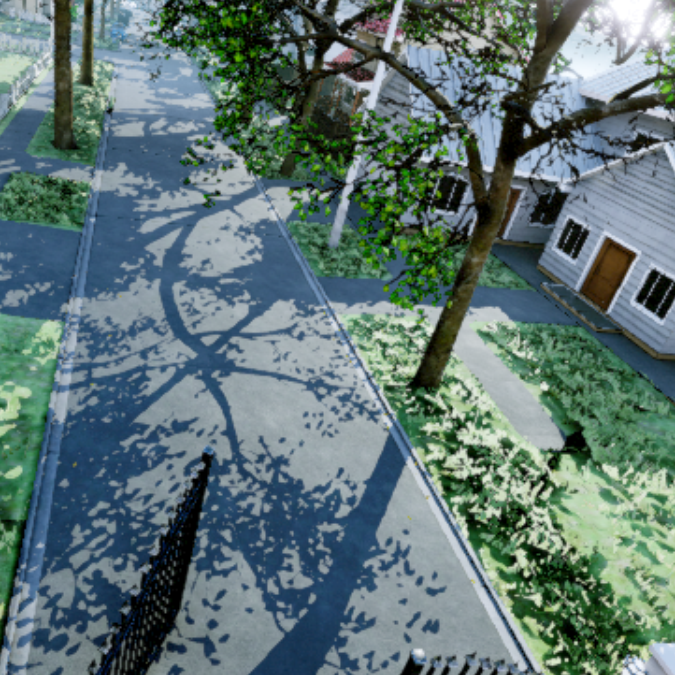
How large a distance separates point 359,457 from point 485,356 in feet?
20.4

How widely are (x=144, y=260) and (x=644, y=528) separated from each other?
43.7 feet

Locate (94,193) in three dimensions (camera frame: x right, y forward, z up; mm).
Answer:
(-8847, 20305, 5235)

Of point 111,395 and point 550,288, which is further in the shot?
point 550,288

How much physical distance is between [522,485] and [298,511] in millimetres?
4668

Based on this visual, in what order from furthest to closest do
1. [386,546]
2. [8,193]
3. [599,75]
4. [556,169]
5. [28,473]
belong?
[599,75], [556,169], [8,193], [386,546], [28,473]

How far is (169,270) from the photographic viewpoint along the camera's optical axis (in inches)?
655

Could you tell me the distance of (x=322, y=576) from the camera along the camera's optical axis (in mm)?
9409

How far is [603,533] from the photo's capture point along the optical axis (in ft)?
38.8

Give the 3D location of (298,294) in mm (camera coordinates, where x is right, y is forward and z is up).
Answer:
(-1246, 17472, 1298)

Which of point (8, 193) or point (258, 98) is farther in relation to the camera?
point (8, 193)

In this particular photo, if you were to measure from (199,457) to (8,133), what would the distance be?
20.2m

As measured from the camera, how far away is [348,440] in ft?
40.6

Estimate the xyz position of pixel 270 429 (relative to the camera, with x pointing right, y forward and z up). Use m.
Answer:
(-1.41, 11.96, -1.79)

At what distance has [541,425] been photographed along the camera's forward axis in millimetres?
14757

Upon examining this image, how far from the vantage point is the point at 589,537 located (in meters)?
11.7

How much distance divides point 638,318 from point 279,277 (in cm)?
1094

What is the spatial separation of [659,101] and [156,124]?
27.3 m

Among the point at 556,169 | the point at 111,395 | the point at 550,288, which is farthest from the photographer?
the point at 556,169

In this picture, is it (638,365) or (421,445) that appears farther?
(638,365)

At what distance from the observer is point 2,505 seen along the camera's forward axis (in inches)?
341

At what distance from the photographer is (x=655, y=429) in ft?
51.6

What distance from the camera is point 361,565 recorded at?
32.2ft
